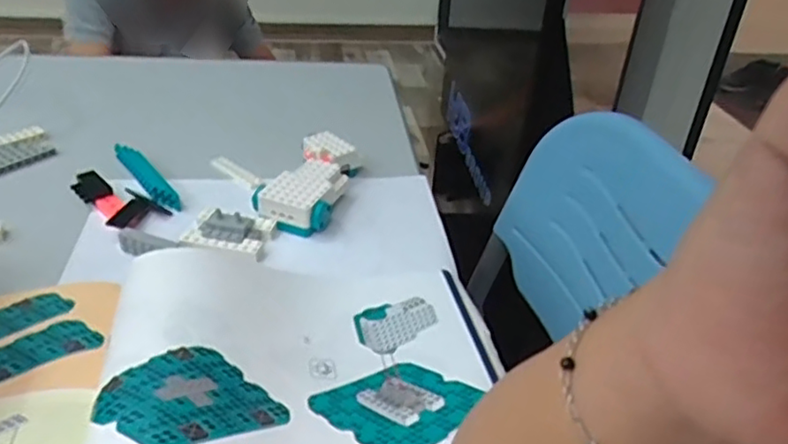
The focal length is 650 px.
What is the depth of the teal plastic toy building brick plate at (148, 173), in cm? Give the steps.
Edge pixels: (119, 143), (178, 211)
Real size ≈ 8.0 cm
Apparent size = sqrt((178 - 119)^2 + (211 - 143)^2) = 90 px
Distance = focal length * real size / apparent size = 650 * 8.0 / 90 = 57.8 cm
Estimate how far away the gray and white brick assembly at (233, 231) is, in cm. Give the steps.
Edge pixels: (181, 237), (264, 256)
Real size ≈ 6.7 cm
Apparent size = sqrt((264 - 181)^2 + (256 - 237)^2) = 85 px
Distance = focal length * real size / apparent size = 650 * 6.7 / 85 = 51.2 cm
